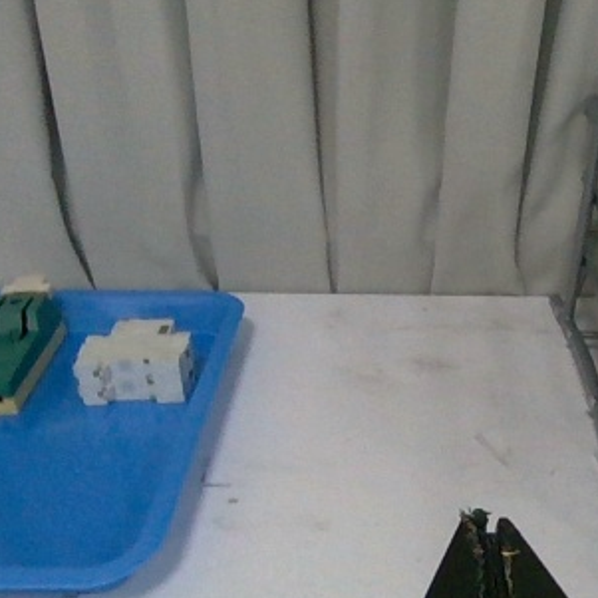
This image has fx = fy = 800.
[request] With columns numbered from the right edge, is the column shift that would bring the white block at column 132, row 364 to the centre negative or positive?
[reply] negative
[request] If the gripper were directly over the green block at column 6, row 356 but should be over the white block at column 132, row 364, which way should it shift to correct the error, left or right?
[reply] right
